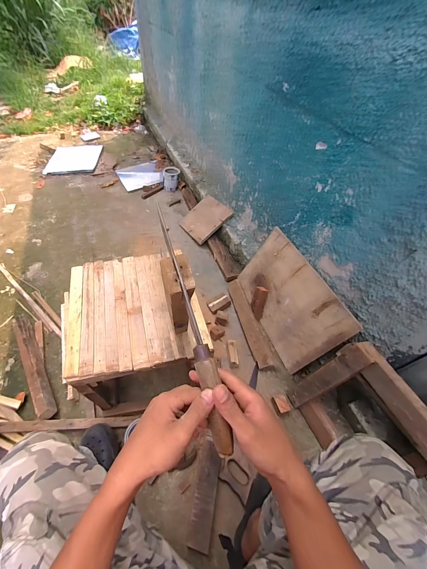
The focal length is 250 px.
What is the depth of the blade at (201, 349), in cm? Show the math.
Opposite edges: (158, 205), (219, 454)
True size ≈ 35.6 cm
Apparent size = √((219 − 158)² + (454 − 205)²) = 256 px
Distance = focal length × true size ÷ apparent size = 250 × 35.6 ÷ 256 = 34.8 cm
